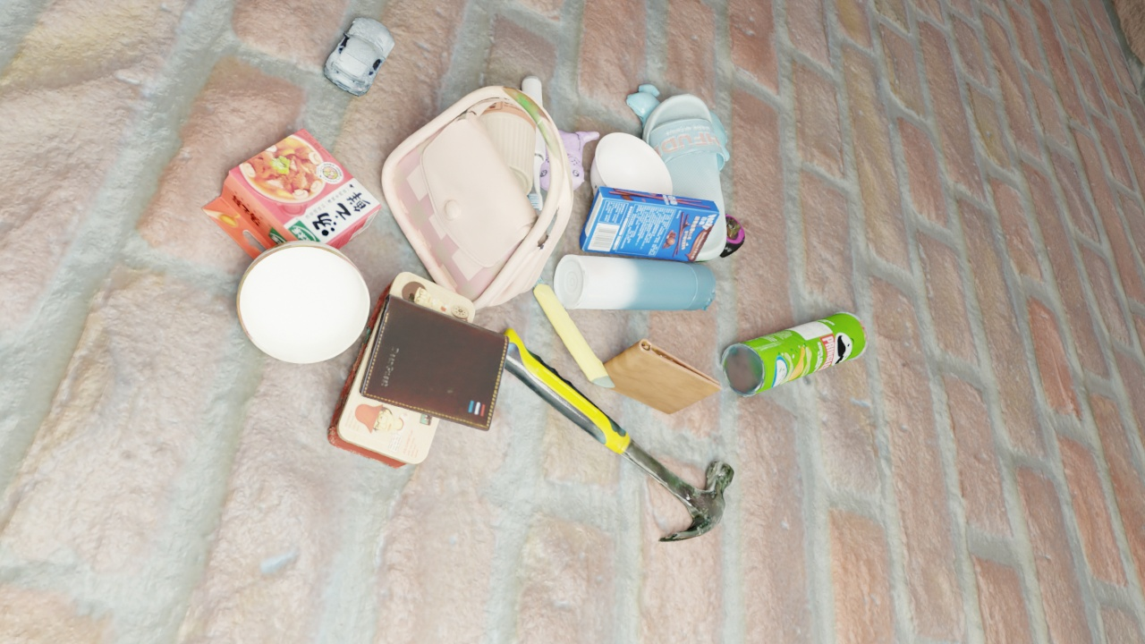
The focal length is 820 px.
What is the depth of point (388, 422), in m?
0.737
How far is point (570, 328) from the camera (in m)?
0.922
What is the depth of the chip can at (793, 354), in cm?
110.4
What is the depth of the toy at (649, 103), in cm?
120.9
